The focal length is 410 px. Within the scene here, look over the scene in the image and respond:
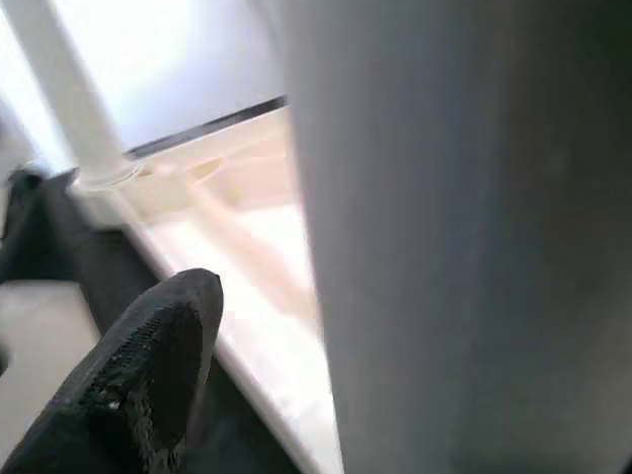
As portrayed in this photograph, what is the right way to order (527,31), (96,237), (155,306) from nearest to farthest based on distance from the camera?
(527,31), (155,306), (96,237)

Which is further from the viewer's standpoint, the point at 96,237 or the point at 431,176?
the point at 96,237

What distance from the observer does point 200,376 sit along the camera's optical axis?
0.08 meters

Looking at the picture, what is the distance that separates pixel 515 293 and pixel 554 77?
0.03m

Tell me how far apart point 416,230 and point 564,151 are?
0.076 feet

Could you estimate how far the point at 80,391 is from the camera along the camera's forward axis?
6.1cm

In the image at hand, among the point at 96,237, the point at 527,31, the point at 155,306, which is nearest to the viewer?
the point at 527,31

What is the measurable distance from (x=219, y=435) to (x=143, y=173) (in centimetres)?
24.5

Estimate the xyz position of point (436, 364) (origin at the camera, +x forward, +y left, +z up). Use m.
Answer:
(0.072, -0.021, -0.022)

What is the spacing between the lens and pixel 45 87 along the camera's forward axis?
1.034ft

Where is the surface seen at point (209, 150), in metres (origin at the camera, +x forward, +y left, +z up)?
(0.373, 0.097, 0.079)

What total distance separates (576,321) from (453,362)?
2.0cm

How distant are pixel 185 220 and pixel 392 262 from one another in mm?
252

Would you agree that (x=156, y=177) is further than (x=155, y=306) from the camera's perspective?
Yes

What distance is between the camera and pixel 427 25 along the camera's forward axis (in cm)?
5.6

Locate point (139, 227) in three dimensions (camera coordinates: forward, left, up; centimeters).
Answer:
(31.0, 13.3, 0.7)

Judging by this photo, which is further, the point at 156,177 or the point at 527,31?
the point at 156,177

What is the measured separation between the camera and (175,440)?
6.8cm

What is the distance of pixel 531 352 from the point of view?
0.06 meters

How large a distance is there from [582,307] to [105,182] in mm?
361

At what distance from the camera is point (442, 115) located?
0.06 m

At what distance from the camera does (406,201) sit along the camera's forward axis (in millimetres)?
66

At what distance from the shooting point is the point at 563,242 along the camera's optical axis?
5.5 cm
